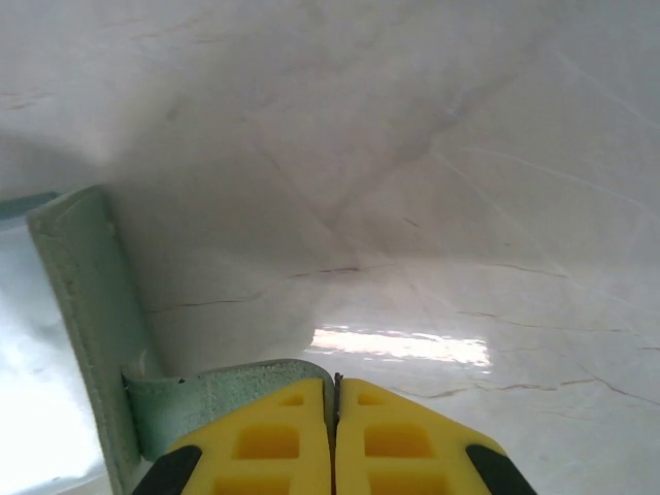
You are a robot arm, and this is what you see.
Tell me if the surface at (224, 180) is beyond 100 mm from the camera.
A: No
B: Yes

B

distance camera the surface at (195, 142)
A: 276 mm
B: 128 mm

B

how far is the surface at (224, 180) from the surface at (188, 112) in real life
In millimeters, please.

23 mm

From where this photo was taken, how far away is the surface at (235, 104)?
A: 173 mm
B: 122 mm

B

Check whether the distance from the camera to the surface at (188, 112) exceeds 200 mm.
A: Yes
B: No

B

Estimate the distance between the camera and the surface at (228, 305).
A: 247 mm
B: 84 mm
C: 144 mm
D: 49 mm

C

